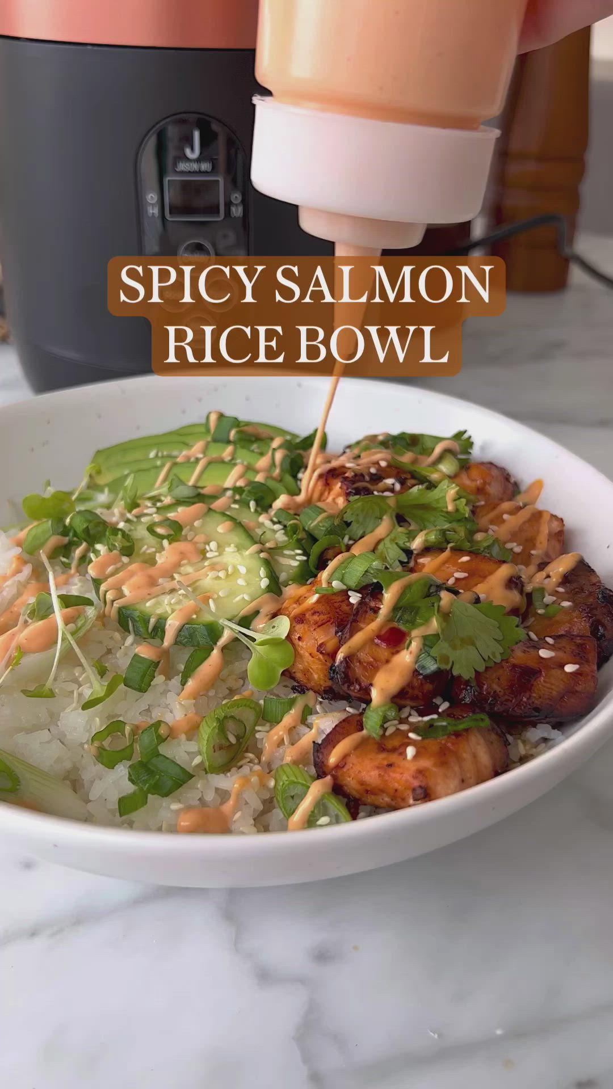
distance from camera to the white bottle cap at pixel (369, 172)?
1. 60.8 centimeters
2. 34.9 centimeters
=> 2
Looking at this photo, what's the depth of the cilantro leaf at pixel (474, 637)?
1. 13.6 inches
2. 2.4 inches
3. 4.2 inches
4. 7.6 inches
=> 1
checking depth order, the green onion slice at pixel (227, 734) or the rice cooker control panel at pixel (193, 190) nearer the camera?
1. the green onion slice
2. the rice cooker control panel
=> 1
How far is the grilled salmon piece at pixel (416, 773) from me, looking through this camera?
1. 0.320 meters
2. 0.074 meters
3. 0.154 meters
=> 1
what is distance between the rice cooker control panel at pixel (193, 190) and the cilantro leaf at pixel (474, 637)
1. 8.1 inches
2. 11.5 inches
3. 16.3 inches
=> 1
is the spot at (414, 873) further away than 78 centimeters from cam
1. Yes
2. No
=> 2
